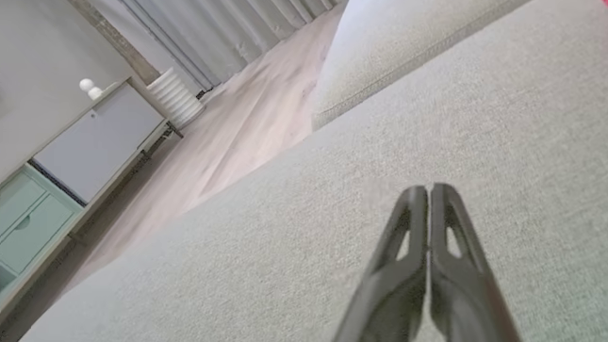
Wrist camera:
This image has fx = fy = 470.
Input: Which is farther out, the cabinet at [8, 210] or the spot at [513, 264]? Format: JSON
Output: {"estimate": "cabinet at [8, 210]"}
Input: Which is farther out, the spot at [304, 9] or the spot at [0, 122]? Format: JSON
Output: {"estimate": "spot at [304, 9]"}
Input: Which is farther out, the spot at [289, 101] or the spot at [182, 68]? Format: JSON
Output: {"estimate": "spot at [182, 68]"}
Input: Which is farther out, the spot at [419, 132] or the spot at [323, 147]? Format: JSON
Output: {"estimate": "spot at [323, 147]"}
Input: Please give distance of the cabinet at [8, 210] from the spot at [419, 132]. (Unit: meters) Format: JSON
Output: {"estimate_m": 2.34}
